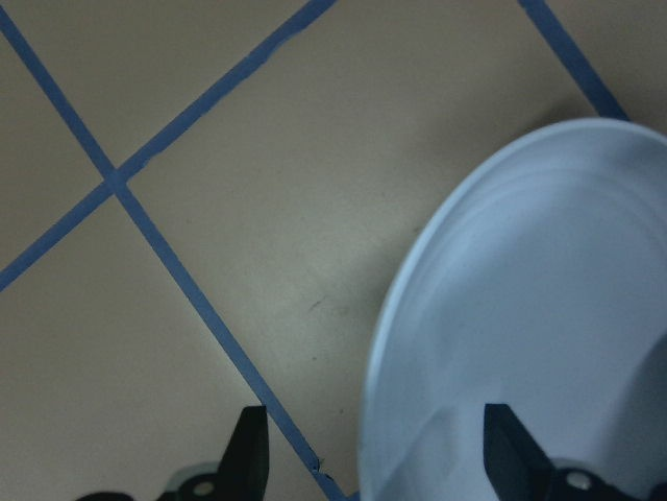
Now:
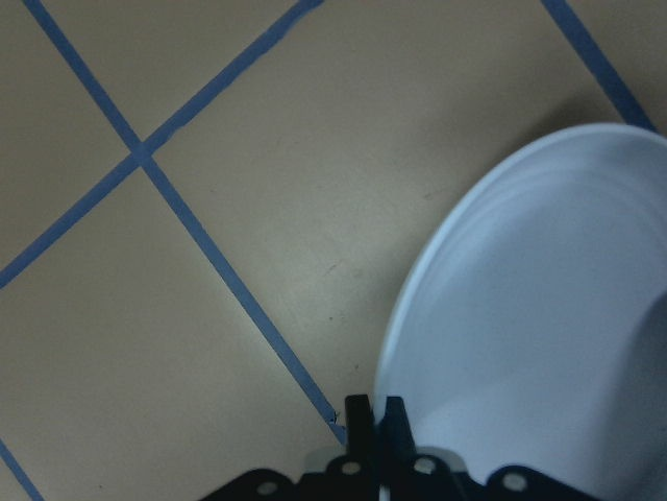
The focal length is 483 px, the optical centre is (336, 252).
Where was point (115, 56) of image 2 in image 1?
[89, 80]
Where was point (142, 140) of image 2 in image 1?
[116, 167]
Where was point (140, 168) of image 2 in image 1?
[113, 196]
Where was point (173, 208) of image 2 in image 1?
[148, 239]
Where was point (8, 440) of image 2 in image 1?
out of view
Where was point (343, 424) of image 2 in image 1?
[327, 472]
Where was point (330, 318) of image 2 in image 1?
[314, 359]
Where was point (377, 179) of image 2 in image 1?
[364, 210]
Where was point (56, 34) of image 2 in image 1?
[29, 56]
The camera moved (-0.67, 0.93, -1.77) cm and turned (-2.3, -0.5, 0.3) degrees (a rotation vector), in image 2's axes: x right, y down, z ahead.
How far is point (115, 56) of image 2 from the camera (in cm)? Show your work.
Match in image 1: (89, 80)
Lens distortion: small
Without the rotation = (89, 80) rotated by (2.3, 0.5, -0.3) degrees = (90, 60)
Shift in x = 90 − 115 = -25 px
Pixels from centre = 90 − 336 = -246 px
Depth = (focal length × move right − pixels from centre × move ahead) / shift = (483 × (-0.67) − (-246) × (-1.77)) / (-25) = (-323.61 − 435.42) / (-25) = -759.03 / (-25) = 30.4 cm
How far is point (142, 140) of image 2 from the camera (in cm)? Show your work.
Match in image 1: (116, 167)
Lens distortion: small
Without the rotation = (116, 167) rotated by (2.3, 0.5, -0.3) degrees = (119, 148)
Shift in x = 119 − 142 = -23 px
Pixels from centre = 119 − 336 = -217 px
Depth = (focal length × move right − pixels from centre × move ahead) / shift = (483 × (-0.67) − (-217) × (-1.77)) / (-23) = (-323.61 − 384.09) / (-23) = -707.7 / (-23) = 30.8 cm
